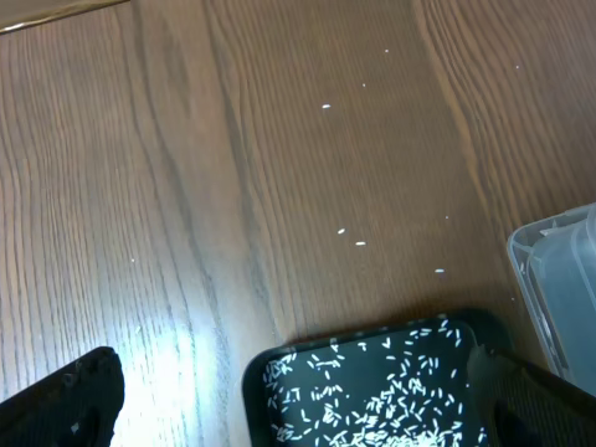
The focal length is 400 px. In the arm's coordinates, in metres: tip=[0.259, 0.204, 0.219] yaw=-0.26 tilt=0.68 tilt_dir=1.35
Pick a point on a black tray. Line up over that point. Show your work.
Black tray: pixel (291, 417)
Going straight down, the gripper lands at: (298, 329)
Gap right in the image ≈ -0.004 m
Gap up in the image ≈ -0.065 m
Image right, in the arm's axes = (cos(yaw), sin(yaw)) = (cos(-0.26), sin(-0.26)) = (0.966, -0.257)
Image up, in the arm's axes = (-sin(yaw), cos(yaw)) = (0.257, 0.966)
Move = gap right * image right + gap up * image up = -0.004 * (0.966, -0.257) + (-0.065) * (0.257, 0.966) = (-0.021, -0.062) m
New position = tip + move = (0.259, 0.204) + (-0.021, -0.062) = (0.238, 0.142) m
Distance to move = sqrt((-0.021)^2 + (-0.062)^2) = 0.065 m
Lined up before moving (within 0.02 m)? 0.065 >= 0.02, so no
